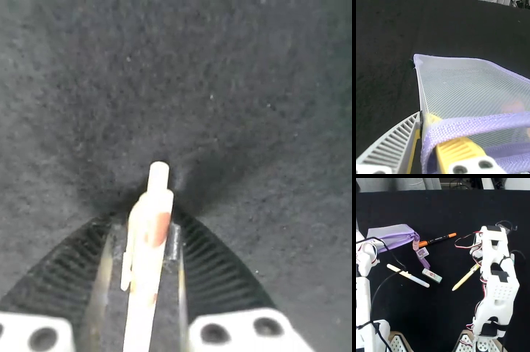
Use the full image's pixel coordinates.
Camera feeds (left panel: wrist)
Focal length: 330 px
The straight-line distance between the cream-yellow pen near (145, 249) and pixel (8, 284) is 7 cm.
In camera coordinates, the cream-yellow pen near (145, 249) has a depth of 12 cm.
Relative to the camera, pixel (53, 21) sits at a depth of 8 cm.
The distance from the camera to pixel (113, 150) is 11 cm.
